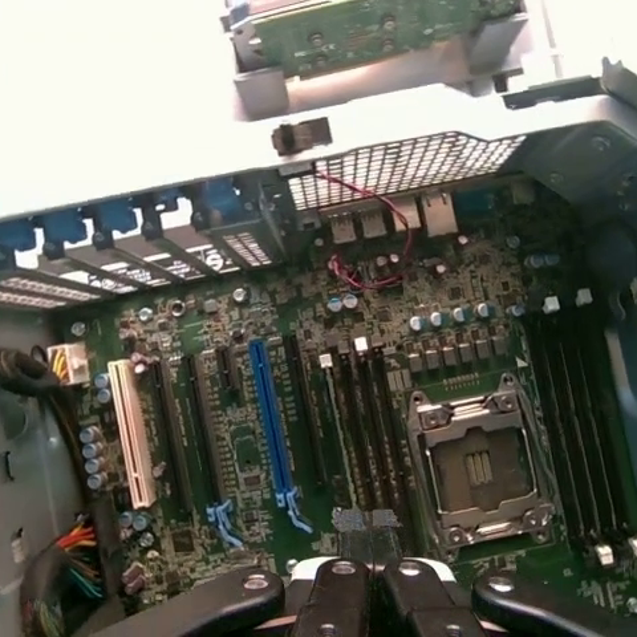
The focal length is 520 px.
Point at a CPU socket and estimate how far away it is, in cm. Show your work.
Position in the image: (475, 465)
Edges: (463, 399), (496, 539)
Size in the image = √((496 − 463)² + (539 − 399)²) = 144 px
Real size ≈ 8.4 cm
Distance from the camera = focal length × real size ÷ size in the image = 520 × 8.4 ÷ 144 = 30.3 cm
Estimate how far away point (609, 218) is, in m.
0.284
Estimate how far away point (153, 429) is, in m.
0.315
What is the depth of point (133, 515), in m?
0.307
